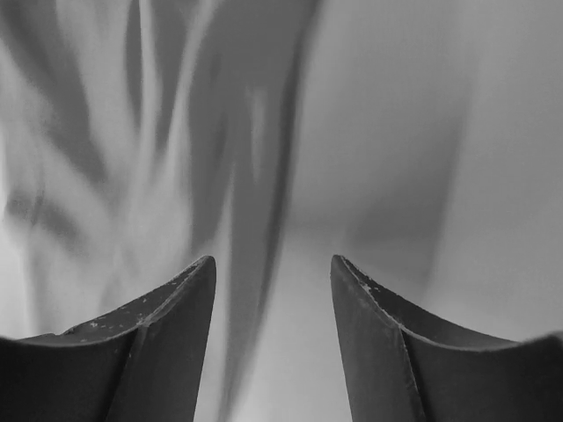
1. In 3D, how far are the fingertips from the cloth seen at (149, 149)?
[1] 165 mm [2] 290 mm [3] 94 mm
3
